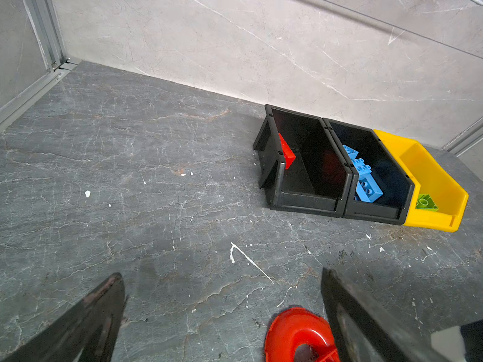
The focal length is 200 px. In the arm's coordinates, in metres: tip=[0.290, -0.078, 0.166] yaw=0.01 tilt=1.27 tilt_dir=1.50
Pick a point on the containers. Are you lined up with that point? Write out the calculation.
Containers: at (307, 202)
Where the gripper would land if lowered straight down: (187, 343)
Error right in the picture ≈ 0.156 m
Error up in the picture ≈ 0.152 m
Picture right, in the arm's axes = (cos(yaw), sin(yaw)) = (cos(0.01), sin(0.01)) = (1.000, 0.010)
Picture up, in the arm's axes = (-sin(yaw), cos(yaw)) = (-0.010, 1.000)
Move = error right × picture right + error up × picture up = 0.156 × (1.000, 0.010) + 0.152 × (-0.010, 1.000) = (0.154, 0.154) m
Goal = tip + move = (0.290, -0.078) + (0.154, 0.154) = (0.444, 0.076) m
Length of the move = √(0.154² + 0.154²) = 0.218 m
Lined up (within 0.02 m)? 0.218 ≥ 0.02, so no
